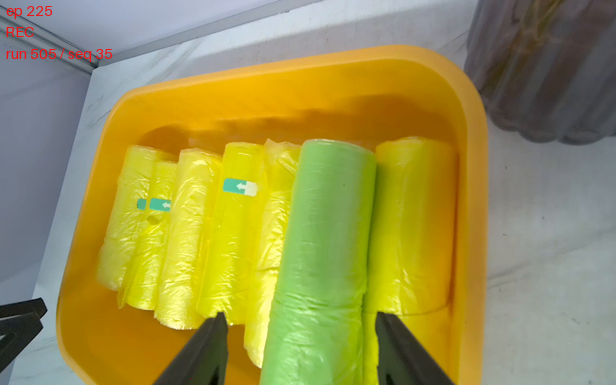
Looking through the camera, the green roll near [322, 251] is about 145 millimeters away.
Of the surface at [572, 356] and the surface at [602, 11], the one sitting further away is the surface at [572, 356].
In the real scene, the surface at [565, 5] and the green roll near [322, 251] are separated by 134 millimeters, point to point.
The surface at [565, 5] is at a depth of 102 millimeters.
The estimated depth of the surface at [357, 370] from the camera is 145 millimeters.
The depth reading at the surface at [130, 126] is 309 millimeters.
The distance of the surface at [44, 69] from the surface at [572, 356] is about 763 millimeters.
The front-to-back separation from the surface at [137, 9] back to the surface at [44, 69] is 102 millimeters.
